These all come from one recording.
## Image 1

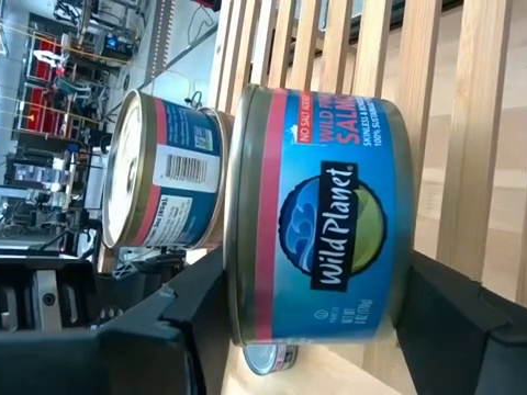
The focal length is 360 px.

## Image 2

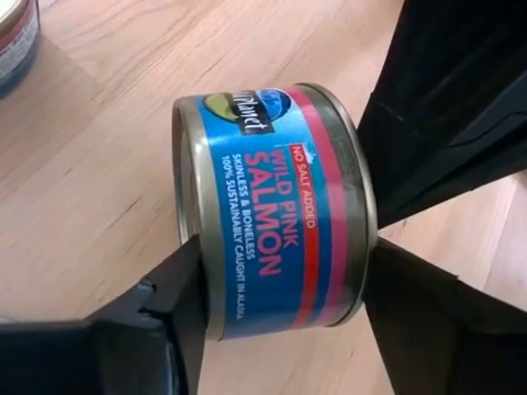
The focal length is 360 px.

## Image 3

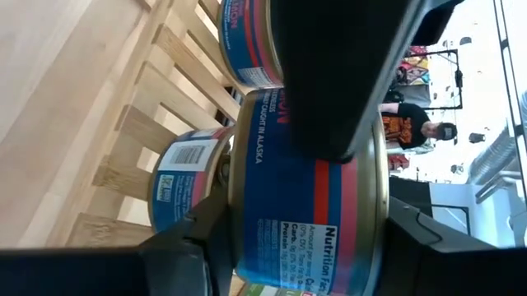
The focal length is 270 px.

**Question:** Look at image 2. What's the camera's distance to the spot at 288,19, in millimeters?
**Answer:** 212 mm

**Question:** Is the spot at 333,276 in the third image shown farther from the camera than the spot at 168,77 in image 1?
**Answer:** no

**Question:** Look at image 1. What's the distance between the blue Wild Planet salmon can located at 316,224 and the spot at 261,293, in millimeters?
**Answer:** 21 mm

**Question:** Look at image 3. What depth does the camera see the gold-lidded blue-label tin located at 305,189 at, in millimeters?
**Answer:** 76 mm

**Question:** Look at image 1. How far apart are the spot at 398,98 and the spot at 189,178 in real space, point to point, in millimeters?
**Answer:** 105 mm

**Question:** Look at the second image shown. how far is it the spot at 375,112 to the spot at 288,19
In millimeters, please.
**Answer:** 138 mm

